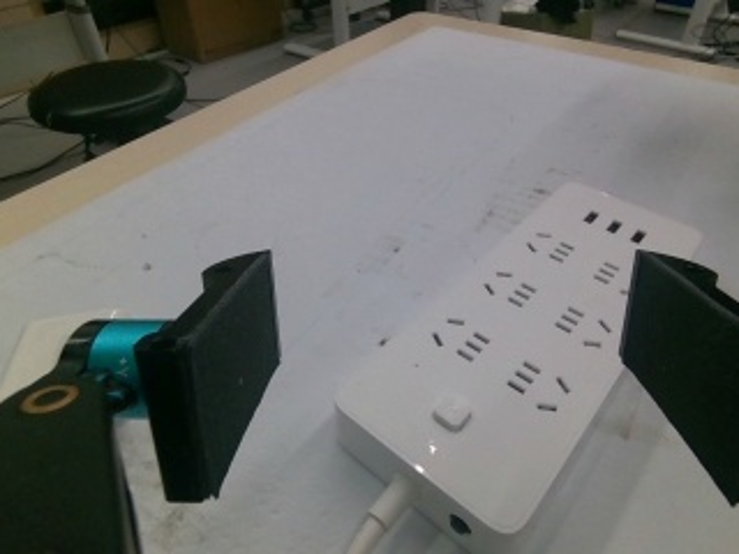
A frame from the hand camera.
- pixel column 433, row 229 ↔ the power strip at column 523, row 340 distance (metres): 0.127
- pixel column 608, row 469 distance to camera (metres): 0.201
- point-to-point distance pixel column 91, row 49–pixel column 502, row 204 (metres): 1.706
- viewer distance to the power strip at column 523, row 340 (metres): 0.217
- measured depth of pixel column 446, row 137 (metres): 0.419
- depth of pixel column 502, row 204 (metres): 0.345
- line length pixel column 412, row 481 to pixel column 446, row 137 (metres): 0.310
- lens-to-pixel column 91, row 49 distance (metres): 1.604
